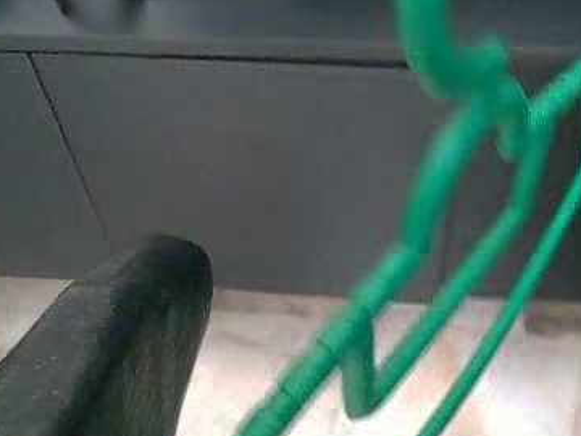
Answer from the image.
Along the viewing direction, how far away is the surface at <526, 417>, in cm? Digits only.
85.7
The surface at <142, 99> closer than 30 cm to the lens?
No
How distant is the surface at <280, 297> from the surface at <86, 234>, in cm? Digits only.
37.5
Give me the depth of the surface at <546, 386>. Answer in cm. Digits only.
88.5
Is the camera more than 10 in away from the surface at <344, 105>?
Yes
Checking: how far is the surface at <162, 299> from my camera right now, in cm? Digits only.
8.2
